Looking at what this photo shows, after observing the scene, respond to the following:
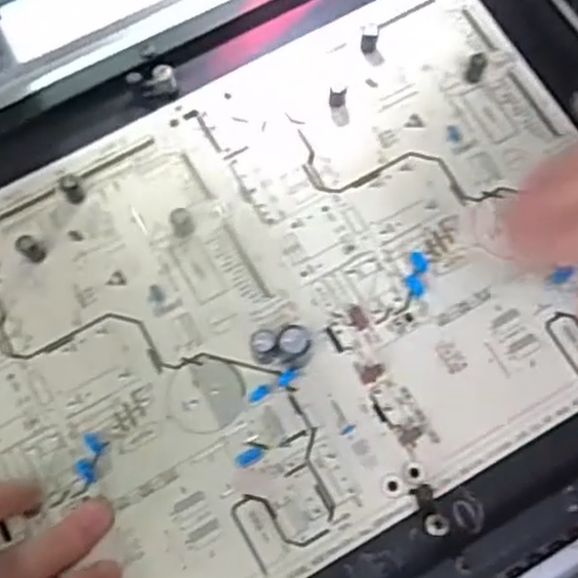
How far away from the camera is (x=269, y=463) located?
0.284 metres

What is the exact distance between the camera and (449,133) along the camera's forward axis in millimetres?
329

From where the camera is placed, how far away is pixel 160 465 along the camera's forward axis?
0.286m

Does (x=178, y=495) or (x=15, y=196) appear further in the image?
(x=15, y=196)

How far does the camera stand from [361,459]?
0.934ft

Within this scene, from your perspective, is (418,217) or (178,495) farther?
(418,217)

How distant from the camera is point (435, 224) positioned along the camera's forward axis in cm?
31.6

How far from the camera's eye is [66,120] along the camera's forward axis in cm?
33.6

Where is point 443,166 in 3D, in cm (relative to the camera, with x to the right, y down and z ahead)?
(6.6, -5.2, 32.5)

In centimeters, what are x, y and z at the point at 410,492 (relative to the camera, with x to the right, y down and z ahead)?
(4.6, 7.6, 27.9)

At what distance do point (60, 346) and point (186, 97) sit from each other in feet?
0.398

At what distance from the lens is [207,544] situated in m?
0.275

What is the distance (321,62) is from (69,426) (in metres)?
0.191

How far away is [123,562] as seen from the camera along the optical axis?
10.69 inches

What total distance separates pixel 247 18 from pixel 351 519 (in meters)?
0.226

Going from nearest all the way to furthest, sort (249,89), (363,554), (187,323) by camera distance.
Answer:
(363,554)
(187,323)
(249,89)

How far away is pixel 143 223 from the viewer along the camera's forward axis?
319 mm

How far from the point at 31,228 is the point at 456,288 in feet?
0.581

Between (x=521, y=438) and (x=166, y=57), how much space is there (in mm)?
219

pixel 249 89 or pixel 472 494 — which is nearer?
pixel 472 494

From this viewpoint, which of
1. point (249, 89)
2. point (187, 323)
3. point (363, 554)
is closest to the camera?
point (363, 554)

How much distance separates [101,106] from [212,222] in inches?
2.96

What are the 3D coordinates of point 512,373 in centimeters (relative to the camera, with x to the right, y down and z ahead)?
(8.8, 3.3, 29.5)
